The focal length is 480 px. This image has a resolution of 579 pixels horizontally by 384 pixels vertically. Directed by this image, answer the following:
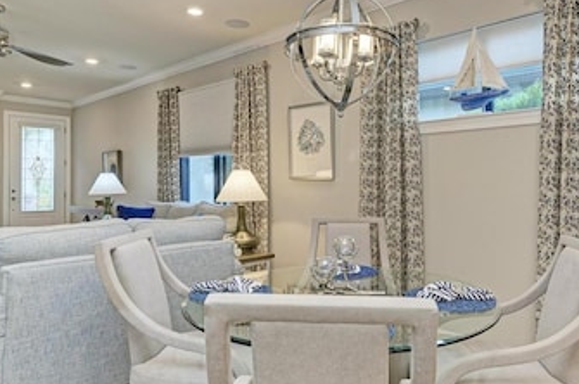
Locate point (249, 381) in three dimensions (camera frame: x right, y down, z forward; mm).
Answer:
(-142, 704, 1822)

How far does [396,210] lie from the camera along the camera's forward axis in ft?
12.3

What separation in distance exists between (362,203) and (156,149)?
155 inches

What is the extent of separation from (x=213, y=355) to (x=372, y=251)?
2279 mm

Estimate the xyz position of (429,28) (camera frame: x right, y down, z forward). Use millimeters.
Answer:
(1102, -1281, 3636)

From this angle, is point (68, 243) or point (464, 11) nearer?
point (68, 243)

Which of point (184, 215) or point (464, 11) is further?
point (184, 215)

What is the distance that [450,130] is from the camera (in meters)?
3.49

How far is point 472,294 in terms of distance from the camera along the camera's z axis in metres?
2.11

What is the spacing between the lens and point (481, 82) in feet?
9.69

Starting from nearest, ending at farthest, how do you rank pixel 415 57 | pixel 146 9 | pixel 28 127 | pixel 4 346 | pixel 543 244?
pixel 4 346 → pixel 543 244 → pixel 415 57 → pixel 146 9 → pixel 28 127

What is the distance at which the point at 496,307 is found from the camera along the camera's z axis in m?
2.03

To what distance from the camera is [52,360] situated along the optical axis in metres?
2.52

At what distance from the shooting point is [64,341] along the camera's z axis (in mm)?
2545

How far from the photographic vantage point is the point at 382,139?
3.86 metres

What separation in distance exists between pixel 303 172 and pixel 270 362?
12.0 ft

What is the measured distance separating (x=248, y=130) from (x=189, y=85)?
4.93 ft

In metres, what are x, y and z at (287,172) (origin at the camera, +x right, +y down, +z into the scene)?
(0.00, -0.21, 4.90)

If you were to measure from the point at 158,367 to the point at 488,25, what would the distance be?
302cm

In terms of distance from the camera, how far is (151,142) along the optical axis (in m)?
7.14

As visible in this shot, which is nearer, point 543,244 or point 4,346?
point 4,346

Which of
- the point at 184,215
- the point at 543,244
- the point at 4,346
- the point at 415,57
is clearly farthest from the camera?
the point at 184,215

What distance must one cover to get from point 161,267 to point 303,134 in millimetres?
2515
